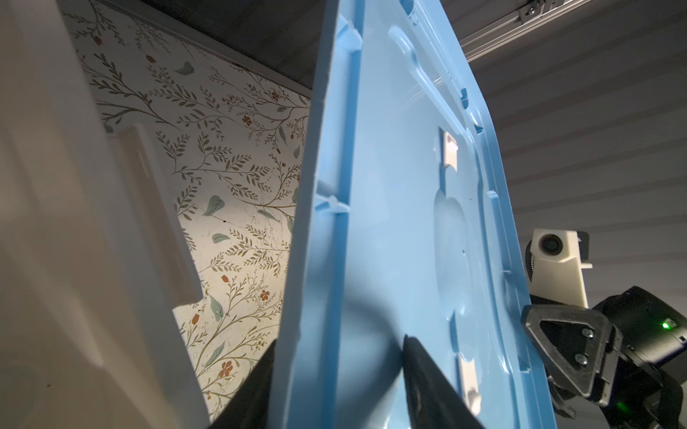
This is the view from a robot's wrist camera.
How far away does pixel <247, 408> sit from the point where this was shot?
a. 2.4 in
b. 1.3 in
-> a.
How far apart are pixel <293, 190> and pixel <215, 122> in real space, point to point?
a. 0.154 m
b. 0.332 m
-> a.
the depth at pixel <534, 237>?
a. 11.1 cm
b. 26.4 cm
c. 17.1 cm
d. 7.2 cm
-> b.
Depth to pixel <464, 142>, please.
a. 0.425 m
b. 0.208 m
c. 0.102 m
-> b.
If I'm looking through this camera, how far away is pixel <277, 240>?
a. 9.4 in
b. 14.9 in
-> b.
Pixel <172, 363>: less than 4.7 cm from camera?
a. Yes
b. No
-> b.
